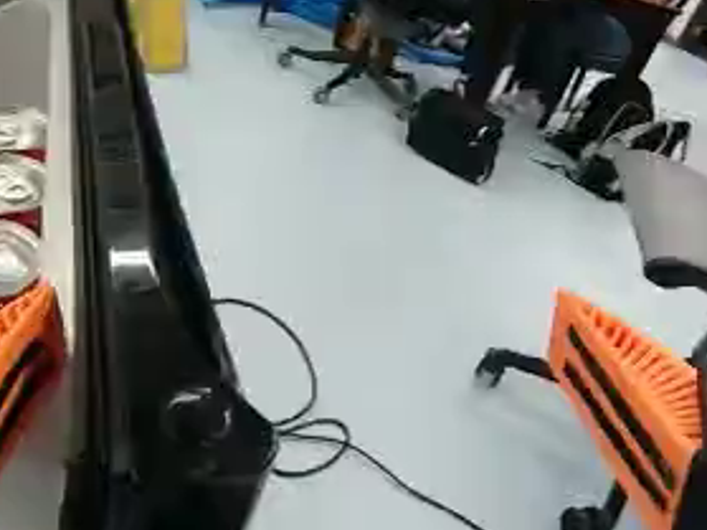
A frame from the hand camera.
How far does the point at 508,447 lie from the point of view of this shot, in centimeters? about 130.1cm
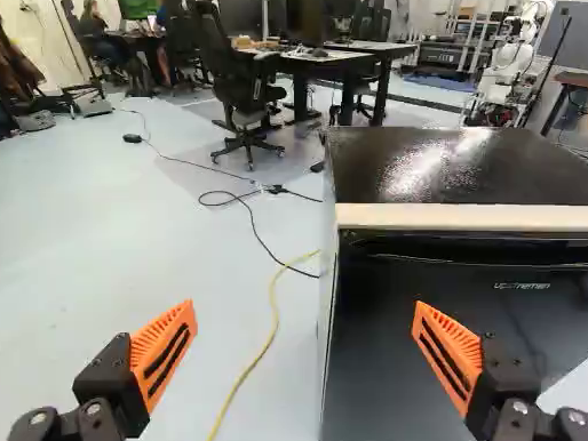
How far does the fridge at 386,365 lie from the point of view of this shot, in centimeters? about 44.8cm
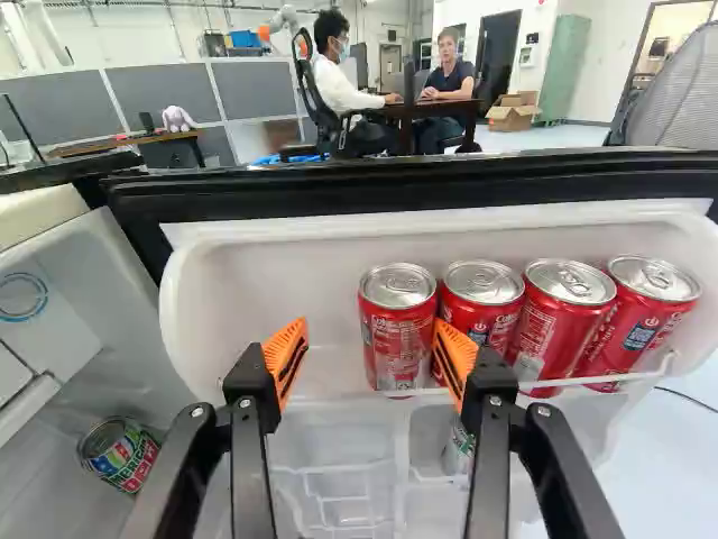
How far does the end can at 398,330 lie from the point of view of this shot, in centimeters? about 17.8cm
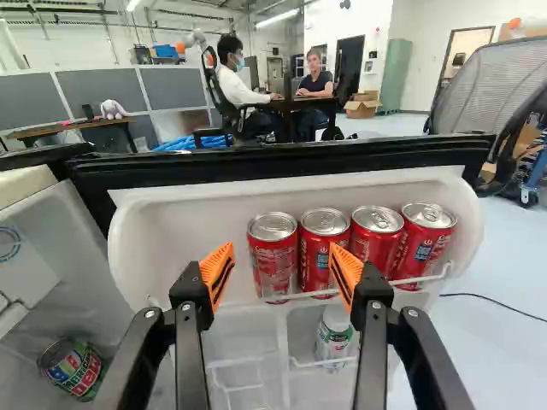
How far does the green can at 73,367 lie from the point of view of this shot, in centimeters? about 29.7cm
